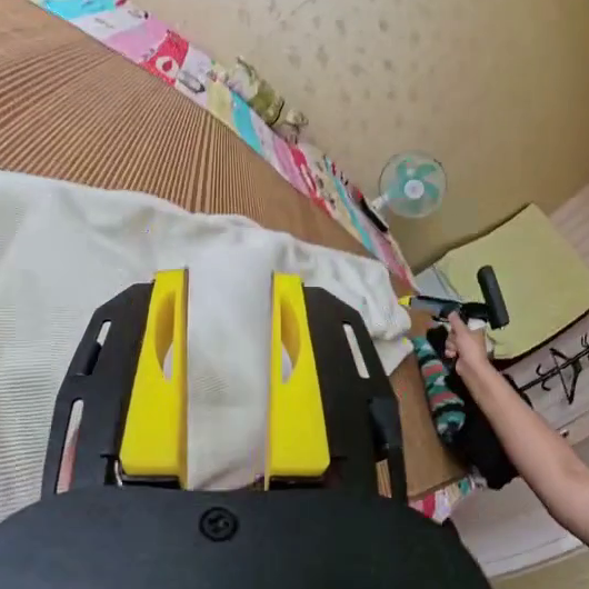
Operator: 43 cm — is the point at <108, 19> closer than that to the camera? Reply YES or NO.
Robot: NO.
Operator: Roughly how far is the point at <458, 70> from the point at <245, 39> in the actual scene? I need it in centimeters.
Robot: 126.1 cm.
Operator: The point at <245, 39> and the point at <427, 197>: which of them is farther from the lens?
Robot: The point at <427, 197>.
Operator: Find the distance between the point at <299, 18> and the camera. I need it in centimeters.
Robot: 119.0 cm.
